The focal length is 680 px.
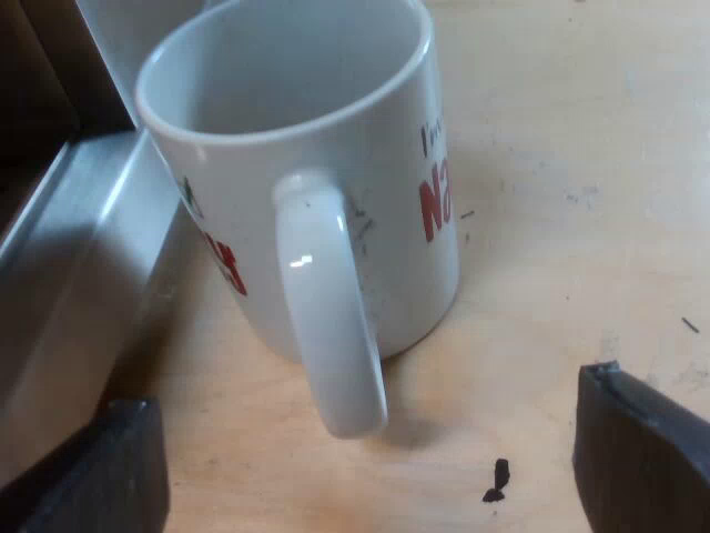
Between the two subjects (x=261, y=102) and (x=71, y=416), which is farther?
(x=261, y=102)

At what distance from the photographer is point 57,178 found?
0.233 metres

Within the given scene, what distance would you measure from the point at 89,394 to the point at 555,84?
239mm

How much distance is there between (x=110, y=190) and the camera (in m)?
0.229

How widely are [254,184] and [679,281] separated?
0.482 ft

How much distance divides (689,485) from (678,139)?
0.230 m

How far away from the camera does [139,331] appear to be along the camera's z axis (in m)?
0.255

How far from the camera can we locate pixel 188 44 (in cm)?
20.3

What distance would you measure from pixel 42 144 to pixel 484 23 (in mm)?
232

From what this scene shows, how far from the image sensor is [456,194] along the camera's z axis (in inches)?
10.90

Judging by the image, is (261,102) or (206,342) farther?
(206,342)

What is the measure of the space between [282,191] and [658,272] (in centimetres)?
13.8

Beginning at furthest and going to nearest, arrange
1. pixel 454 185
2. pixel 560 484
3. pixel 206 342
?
pixel 454 185 > pixel 206 342 > pixel 560 484

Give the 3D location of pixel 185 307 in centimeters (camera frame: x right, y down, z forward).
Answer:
(-6.9, 1.1, 26.0)

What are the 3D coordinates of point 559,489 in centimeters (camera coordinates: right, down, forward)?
(5.3, 5.8, 18.7)

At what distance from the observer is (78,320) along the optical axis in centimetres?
20.3

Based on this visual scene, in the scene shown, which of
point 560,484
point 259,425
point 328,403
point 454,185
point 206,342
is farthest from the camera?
point 454,185

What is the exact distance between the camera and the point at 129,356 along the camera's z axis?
247 mm

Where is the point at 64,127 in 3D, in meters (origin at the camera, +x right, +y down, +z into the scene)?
(-0.110, -0.056, 0.251)

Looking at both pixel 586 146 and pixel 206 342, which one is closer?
pixel 206 342

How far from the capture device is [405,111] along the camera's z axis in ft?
0.561

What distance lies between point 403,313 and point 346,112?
0.075 m

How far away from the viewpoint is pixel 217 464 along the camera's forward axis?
0.211m
